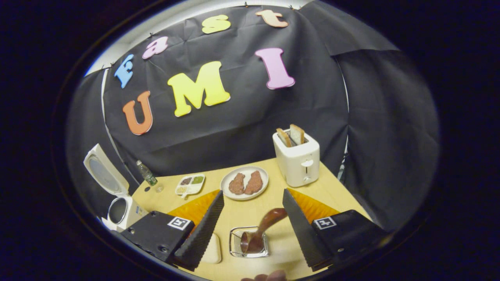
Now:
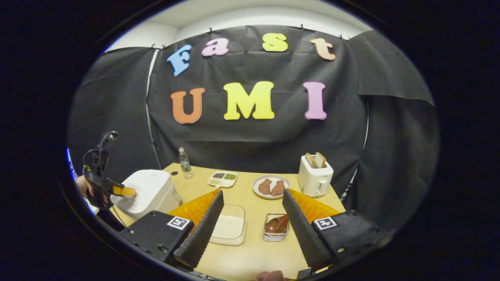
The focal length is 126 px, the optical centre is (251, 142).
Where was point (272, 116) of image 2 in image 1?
[227, 97]
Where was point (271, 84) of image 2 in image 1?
[218, 63]
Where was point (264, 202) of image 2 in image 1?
[238, 206]
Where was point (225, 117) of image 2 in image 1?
[177, 114]
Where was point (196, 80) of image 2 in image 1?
[141, 86]
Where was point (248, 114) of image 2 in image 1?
[200, 102]
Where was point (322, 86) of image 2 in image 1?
[279, 50]
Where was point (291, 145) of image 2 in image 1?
[262, 125]
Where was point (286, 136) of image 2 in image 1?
[250, 116]
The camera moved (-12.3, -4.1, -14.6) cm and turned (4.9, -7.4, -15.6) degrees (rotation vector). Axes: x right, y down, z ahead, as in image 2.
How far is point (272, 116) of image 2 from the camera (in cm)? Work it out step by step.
In image 1: (227, 97)
Lens distortion: too large to triangulate
Depth by eye ~ 84.2 cm
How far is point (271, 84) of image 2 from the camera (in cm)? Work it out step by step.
In image 1: (218, 63)
Lens distortion: too large to triangulate
Depth by eye ~ 79.5 cm
